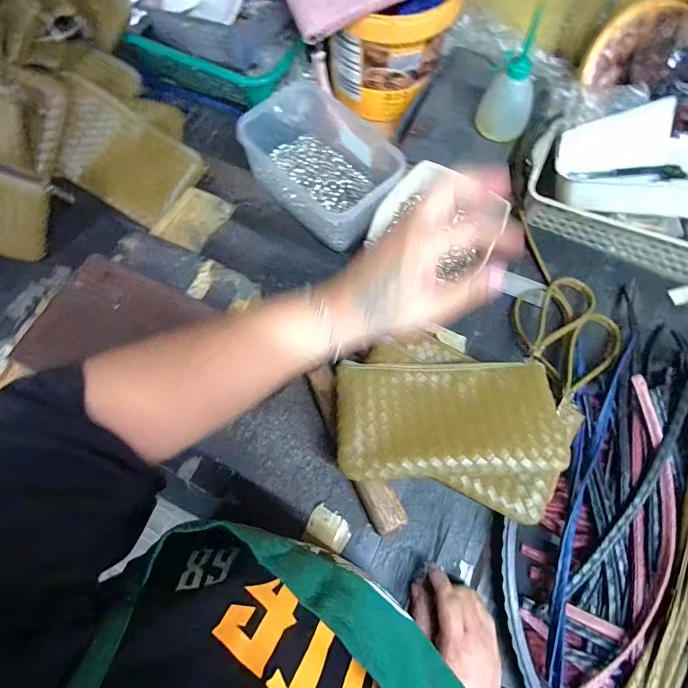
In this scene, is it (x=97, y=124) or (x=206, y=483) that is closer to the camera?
(x=206, y=483)

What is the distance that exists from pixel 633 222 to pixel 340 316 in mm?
444

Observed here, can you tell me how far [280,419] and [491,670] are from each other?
291 mm

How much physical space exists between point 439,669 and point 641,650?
235mm

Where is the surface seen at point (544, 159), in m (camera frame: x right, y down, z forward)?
(0.240, -0.221, 0.506)

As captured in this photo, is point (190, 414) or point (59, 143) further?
point (59, 143)

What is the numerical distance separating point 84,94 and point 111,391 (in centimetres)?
46.8

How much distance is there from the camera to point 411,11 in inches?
20.32

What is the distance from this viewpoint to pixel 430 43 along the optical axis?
1.802ft

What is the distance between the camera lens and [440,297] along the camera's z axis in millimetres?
255

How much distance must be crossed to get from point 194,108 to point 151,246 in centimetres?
28.6

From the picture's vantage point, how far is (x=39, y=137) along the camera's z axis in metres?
0.511

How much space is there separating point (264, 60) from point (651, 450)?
0.664 metres

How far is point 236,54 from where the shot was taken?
1.930 feet

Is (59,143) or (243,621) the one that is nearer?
(243,621)

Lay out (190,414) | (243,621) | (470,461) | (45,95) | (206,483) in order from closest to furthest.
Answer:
(243,621) → (190,414) → (470,461) → (206,483) → (45,95)

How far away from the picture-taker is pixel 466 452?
38.0 cm

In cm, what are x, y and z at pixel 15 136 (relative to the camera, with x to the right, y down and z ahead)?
(-36.0, -22.7, 46.3)

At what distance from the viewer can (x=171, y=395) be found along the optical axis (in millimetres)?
256

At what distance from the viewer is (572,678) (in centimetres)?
38.1

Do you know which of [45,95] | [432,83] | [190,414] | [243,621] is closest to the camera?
[243,621]

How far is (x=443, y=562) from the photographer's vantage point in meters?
0.425

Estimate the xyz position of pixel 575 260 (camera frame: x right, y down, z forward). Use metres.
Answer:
(0.300, -0.108, 0.548)
